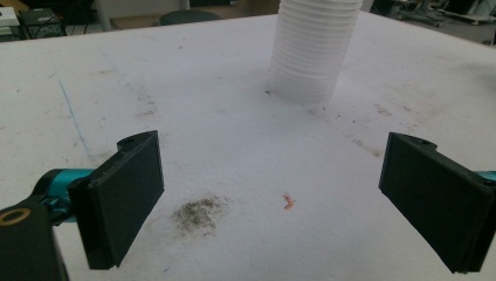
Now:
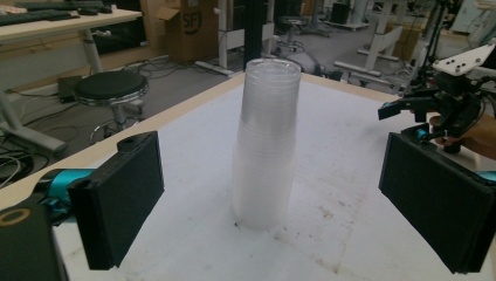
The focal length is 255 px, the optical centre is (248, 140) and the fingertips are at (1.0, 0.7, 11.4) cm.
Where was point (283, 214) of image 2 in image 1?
[326, 99]
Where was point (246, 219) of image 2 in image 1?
[279, 92]
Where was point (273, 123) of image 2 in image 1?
out of view
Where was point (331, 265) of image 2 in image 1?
[373, 148]
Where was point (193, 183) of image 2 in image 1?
[234, 58]
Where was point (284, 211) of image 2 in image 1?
[328, 97]
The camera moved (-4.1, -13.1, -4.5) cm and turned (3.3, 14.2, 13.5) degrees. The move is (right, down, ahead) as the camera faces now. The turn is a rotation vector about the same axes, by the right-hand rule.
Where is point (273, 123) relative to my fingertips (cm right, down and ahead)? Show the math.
Match in image 1: out of view, so can't triangulate
Depth by eye ≈ 23.1 cm
Right of the camera = (x − centre x) × depth ÷ focal length = (273 − 248) × 23.1 ÷ 255 = 2.3 cm
Down from the camera = (y − centre y) × depth ÷ focal length = (123 − 140) × 23.1 ÷ 255 = -1.5 cm
From the fingertips = (right, down, depth) − fingertips = (2.3, -1.5, 23.1) − (1.0, 0.7, 11.4) = (1.3, -2.2, 11.7) cm
Is that point where the fingertips would close? no
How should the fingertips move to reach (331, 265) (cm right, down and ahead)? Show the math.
Match in image 1: (373, 148)
Lens distortion: small
Without the rotation = (373, 148) rotated by (-3.3, -14.2, -13.5) degrees = (303, 141)
Shift in y = 141 − 265 = -124 px
Pixels from centre = 141 − 140 = 1 px
Depth = (focal length × move down − pixels from centre × move ahead) ÷ shift = (255 × (-13.1) − 1 × (-4.5)) ÷ (-124) = (-3340.5 − (-4.5)) ÷ (-124) = -3336 ÷ (-124) = 26.9 cm
Right of the camera ≈ 8.9 cm
Down from the camera ≈ 13.3 cm
From the fingertips = (right, down, depth) − fingertips = (8.9, 13.3, 26.9) − (1.0, 0.7, 11.4) = (7.9, 12.6, 15.5) cm
Is that point where the fingertips would close? no
